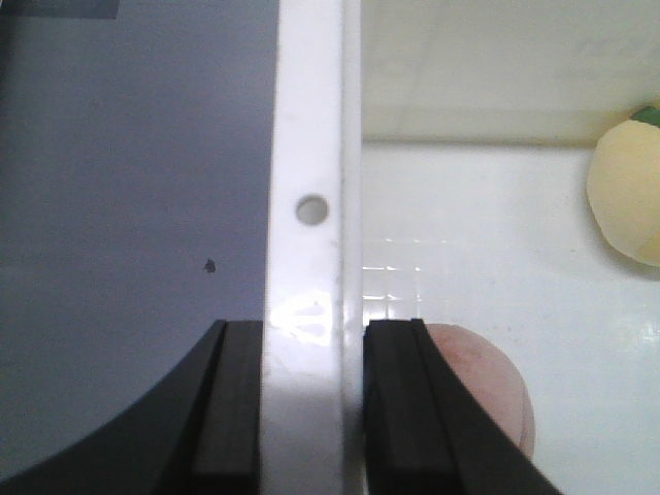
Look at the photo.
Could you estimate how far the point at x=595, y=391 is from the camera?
approximately 301 mm
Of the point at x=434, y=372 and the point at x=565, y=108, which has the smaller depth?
the point at x=434, y=372
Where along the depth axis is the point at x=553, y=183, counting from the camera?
approximately 338 mm
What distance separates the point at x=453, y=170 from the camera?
approximately 338 mm
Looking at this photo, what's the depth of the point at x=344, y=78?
approximately 104 mm
